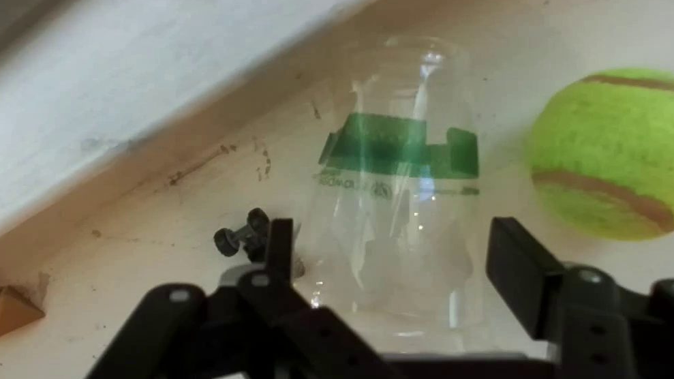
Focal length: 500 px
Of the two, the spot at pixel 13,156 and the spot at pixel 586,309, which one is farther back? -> the spot at pixel 13,156
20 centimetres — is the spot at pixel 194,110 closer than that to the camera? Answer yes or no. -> yes
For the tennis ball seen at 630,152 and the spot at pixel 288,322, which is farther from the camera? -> the tennis ball seen at 630,152
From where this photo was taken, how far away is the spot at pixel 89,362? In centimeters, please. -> 25.2 centimetres
